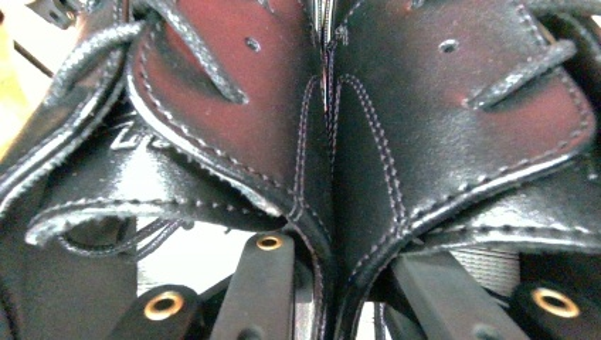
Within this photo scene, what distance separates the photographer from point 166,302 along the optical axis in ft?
0.197
